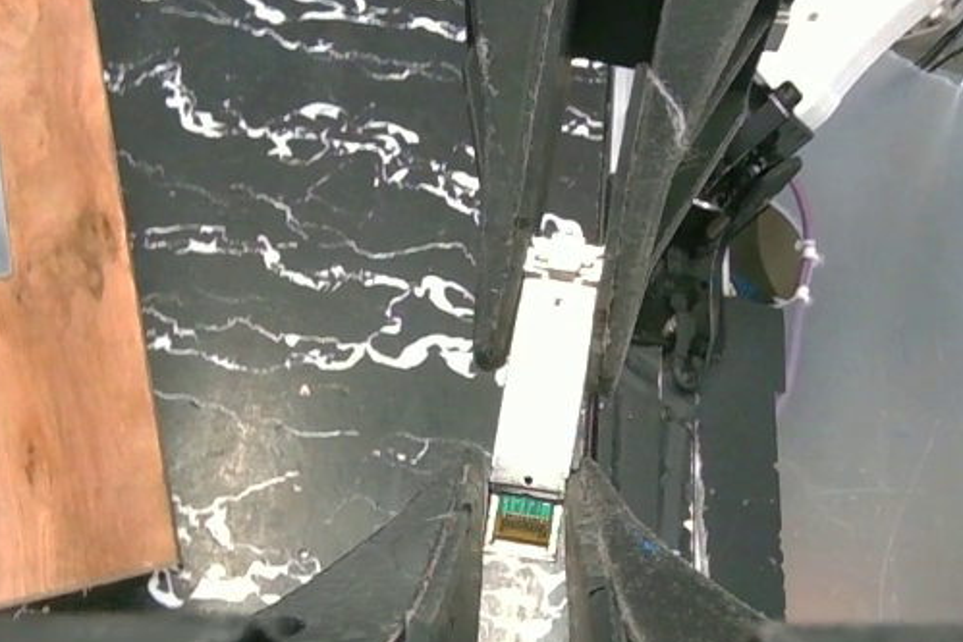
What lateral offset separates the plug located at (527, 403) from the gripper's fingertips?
0.001 m to the right
